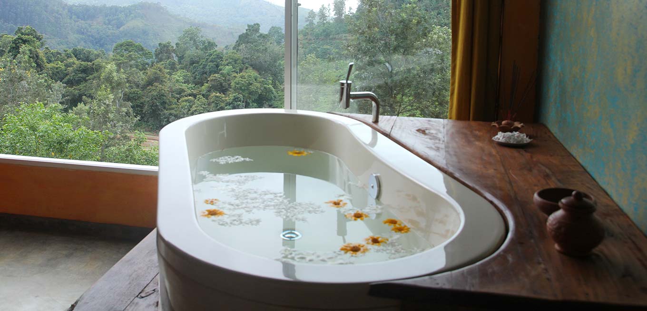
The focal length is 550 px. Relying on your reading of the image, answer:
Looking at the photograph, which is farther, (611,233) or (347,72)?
(347,72)

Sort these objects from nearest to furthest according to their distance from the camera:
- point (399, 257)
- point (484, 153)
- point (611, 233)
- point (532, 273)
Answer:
point (532, 273), point (611, 233), point (399, 257), point (484, 153)

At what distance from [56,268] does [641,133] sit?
2348mm

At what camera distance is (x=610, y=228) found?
1271mm

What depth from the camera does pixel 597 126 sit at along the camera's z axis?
1697 millimetres

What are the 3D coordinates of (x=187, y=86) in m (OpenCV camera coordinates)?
(-0.83, -0.42, 3.35)

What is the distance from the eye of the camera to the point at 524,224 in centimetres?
132

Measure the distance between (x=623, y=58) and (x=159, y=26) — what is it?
265 cm

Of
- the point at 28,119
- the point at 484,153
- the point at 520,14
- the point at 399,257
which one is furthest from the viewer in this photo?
the point at 28,119

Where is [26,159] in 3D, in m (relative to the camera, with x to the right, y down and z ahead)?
(-1.60, 0.02, 2.96)

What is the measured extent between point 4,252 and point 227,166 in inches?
45.3

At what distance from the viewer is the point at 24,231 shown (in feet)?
9.55

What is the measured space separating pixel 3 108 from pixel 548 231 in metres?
3.33

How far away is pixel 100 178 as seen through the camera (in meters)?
2.88

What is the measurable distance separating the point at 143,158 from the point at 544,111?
2.21 meters

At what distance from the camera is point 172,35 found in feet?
10.9

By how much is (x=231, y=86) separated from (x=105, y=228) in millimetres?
1099

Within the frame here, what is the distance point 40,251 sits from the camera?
265 cm

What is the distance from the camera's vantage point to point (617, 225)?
4.25 feet

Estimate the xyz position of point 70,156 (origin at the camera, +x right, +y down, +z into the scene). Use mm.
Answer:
(-1503, 7, 3260)

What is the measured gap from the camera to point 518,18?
8.77 feet

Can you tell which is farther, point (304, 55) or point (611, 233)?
point (304, 55)

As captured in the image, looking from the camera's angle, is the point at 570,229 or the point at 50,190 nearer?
the point at 570,229
